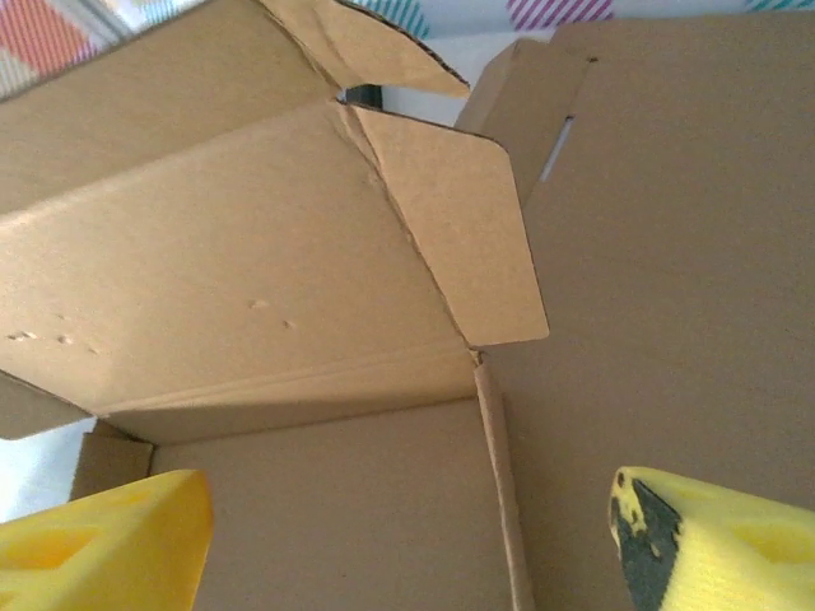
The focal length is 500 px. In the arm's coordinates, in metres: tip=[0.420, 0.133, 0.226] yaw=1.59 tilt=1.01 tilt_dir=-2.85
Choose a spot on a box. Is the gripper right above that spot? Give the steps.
Box: at (669, 217)
Where the gripper would land: (565, 546)
Offset right in the picture ≈ 0.092 m
Offset up in the picture ≈ 0.182 m
Picture right, in the arm's axes = (cos(yaw), sin(yaw)) = (cos(1.59), sin(1.59)) = (-0.019, 1.000)
Picture up, in the arm's axes = (-sin(yaw), cos(yaw)) = (-1.000, -0.019)
Move = offset right * picture right + offset up * picture up = 0.092 * (-0.019, 1.000) + 0.182 * (-1.000, -0.019) = (-0.184, 0.089) m
New position = tip + move = (0.420, 0.133) + (-0.184, 0.089) = (0.236, 0.222) m
Length of the move = sqrt((-0.184)^2 + 0.089^2) = 0.204 m
Lined up (within 0.02 m)? 0.204 >= 0.02, so no
